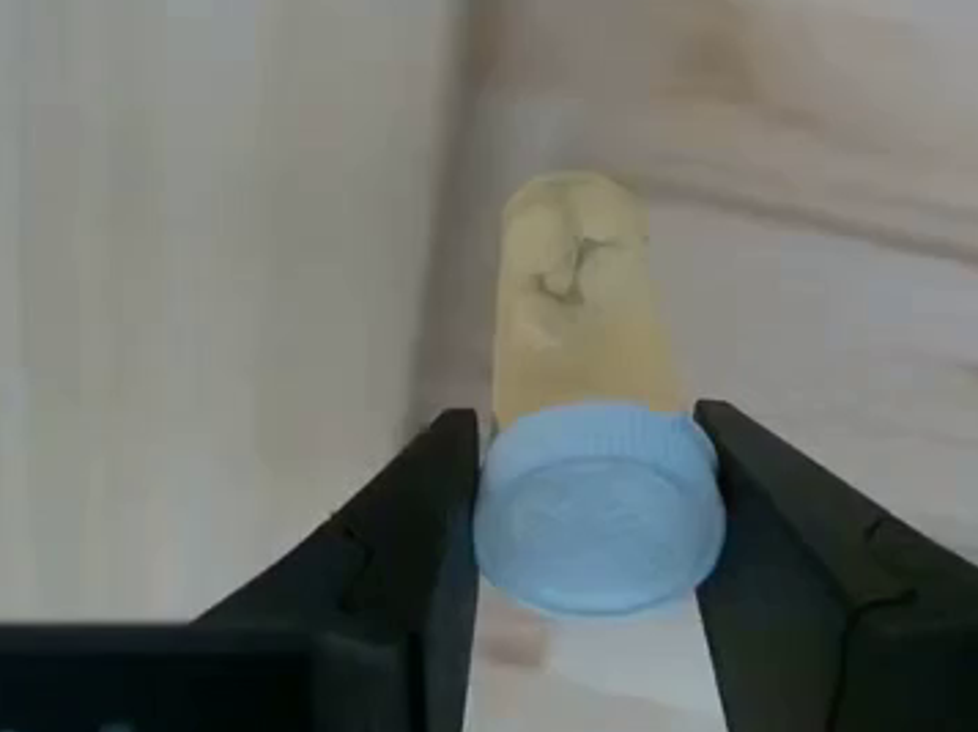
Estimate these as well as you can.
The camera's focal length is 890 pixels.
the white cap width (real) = 0.024 m
